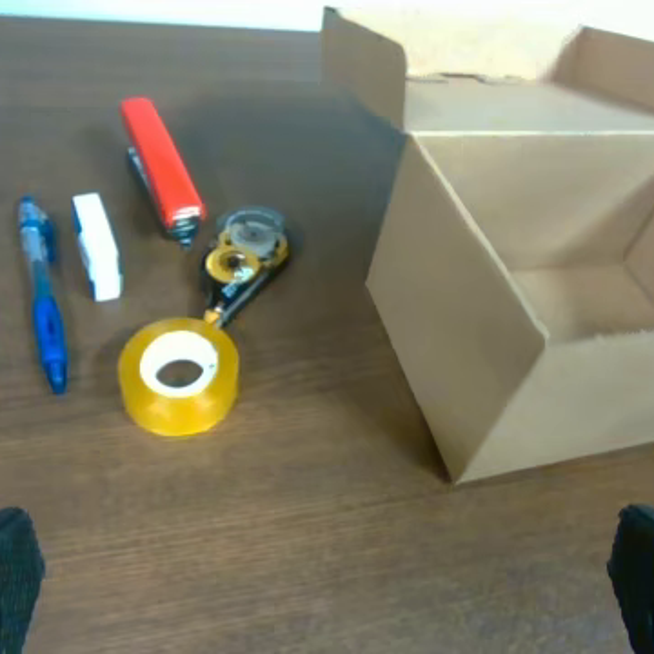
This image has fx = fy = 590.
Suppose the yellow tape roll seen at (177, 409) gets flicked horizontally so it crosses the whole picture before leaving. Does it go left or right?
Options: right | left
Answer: right
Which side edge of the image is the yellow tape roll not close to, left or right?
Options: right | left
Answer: right
